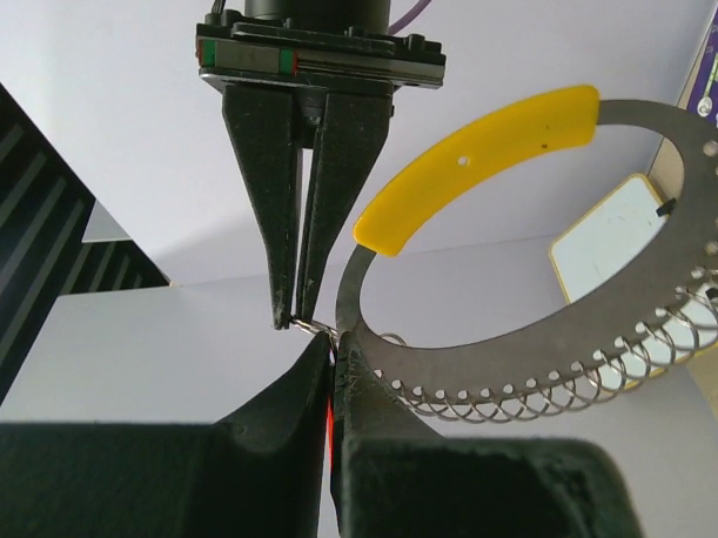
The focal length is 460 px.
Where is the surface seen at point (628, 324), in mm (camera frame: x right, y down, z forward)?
(82, 17, 138)

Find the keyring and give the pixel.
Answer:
[522, 368]

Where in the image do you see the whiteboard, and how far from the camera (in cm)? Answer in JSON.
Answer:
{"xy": [610, 247], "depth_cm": 73.4}

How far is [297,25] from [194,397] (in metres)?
0.797

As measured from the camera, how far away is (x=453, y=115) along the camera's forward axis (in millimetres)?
711

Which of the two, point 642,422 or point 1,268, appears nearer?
point 642,422

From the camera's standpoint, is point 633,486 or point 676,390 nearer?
point 633,486

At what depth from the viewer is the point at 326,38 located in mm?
140

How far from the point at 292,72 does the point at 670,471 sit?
2.464 feet

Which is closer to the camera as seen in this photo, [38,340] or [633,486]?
[633,486]

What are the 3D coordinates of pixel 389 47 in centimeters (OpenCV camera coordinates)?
(1.0, -7.1, 14.5)

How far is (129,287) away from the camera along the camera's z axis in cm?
267.5

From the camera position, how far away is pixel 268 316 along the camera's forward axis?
915mm

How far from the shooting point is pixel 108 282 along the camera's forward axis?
8.235ft

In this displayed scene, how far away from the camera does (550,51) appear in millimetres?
635

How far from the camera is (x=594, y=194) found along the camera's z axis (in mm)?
844

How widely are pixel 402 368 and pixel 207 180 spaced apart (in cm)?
70.4

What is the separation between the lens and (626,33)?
24.28 inches

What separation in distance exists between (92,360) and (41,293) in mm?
1493
